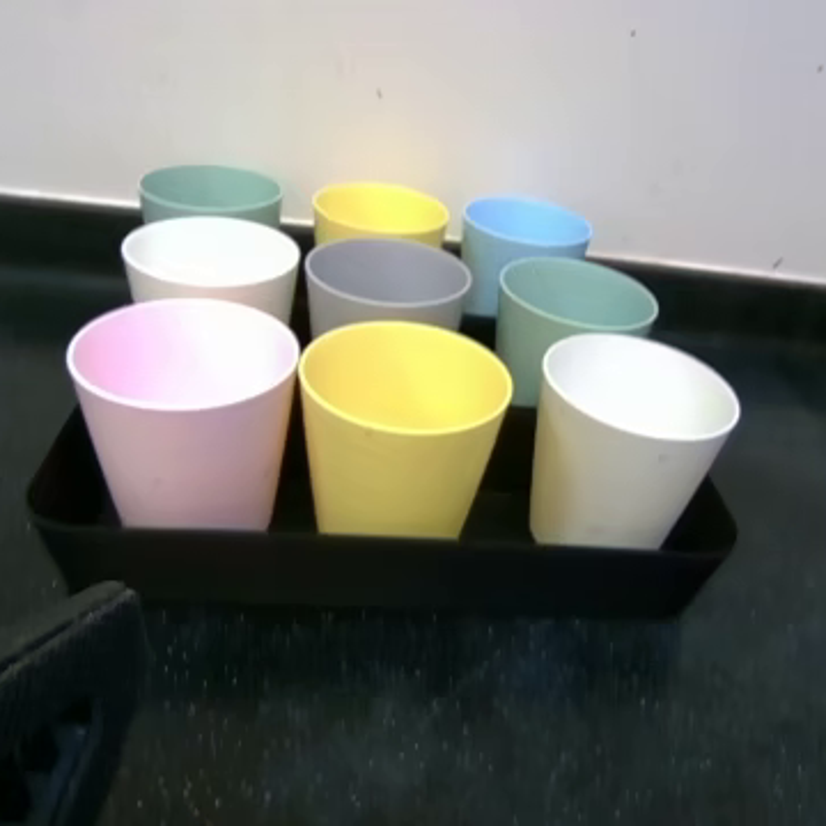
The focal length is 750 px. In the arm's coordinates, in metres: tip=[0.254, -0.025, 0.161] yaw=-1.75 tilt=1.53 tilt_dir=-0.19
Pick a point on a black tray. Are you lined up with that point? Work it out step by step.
Black tray: at (386, 570)
Spot straight below the gripper: below the picture
Error right in the picture ≈ -0.019 m
Error up in the picture ≈ 0.137 m
Picture right, in the arm's axes = (cos(yaw), sin(yaw)) = (cos(-1.75), sin(-1.75)) = (-0.178, -0.984)
Picture up, in the arm's axes = (-sin(yaw), cos(yaw)) = (0.984, -0.178)
Move = error right × picture right + error up × picture up = -0.019 × (-0.178, -0.984) + 0.137 × (0.984, -0.178) = (0.138, -0.006) m
New position = tip + move = (0.254, -0.025) + (0.138, -0.006) = (0.392, -0.031) m
Distance to move = √(0.138² + (-0.006)²) = 0.138 m
Lined up (within 0.02 m)? 0.138 ≥ 0.02, so no
